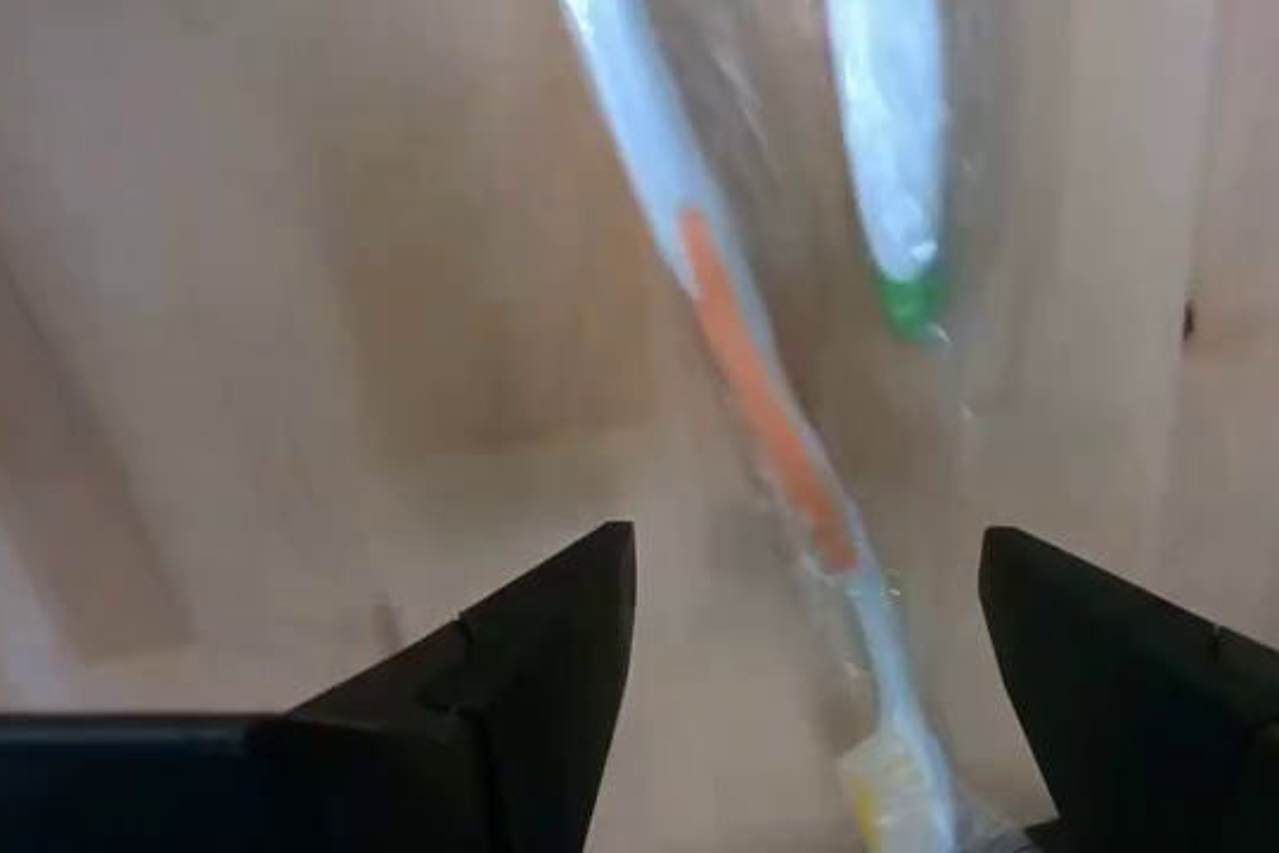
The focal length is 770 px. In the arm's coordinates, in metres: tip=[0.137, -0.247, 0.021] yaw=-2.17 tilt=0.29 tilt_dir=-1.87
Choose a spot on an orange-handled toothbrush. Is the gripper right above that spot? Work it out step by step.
Orange-handled toothbrush: pixel (766, 451)
Where the gripper would land: (763, 517)
Gap right in the picture ≈ -0.001 m
Gap up in the picture ≈ 0.012 m
Picture right, in the arm's axes = (cos(yaw), sin(yaw)) = (cos(-2.17), sin(-2.17)) = (-0.564, -0.826)
Picture up, in the arm's axes = (-sin(yaw), cos(yaw)) = (0.826, -0.564)
Move = gap right × picture right + gap up × picture up = -0.001 × (-0.564, -0.826) + 0.012 × (0.826, -0.564) = (0.010, -0.006) m
Goal = tip + move = (0.137, -0.247) + (0.010, -0.006) = (0.147, -0.253) m
Distance to move = √(0.010² + (-0.006)²) = 0.012 m
Lined up (within 0.02 m)? 0.012 < 0.02, so yes
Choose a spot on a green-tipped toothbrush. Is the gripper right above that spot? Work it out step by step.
Green-tipped toothbrush: pixel (894, 167)
Where the gripper would land: (763, 517)
Gap right in the picture ≈ 0.015 m
Gap up in the picture ≈ 0.055 m
Picture right, in the arm's axes = (cos(yaw), sin(yaw)) = (cos(-2.17), sin(-2.17)) = (-0.564, -0.826)
Picture up, in the arm's axes = (-sin(yaw), cos(yaw)) = (0.826, -0.564)
Move = gap right × picture right + gap up × picture up = 0.015 × (-0.564, -0.826) + 0.055 × (0.826, -0.564) = (0.037, -0.043) m
Goal = tip + move = (0.137, -0.247) + (0.037, -0.043) = (0.174, -0.290) m
Distance to move = √(0.037² + (-0.043)²) = 0.057 m
Lined up (within 0.02 m)? 0.057 ≥ 0.02, so no
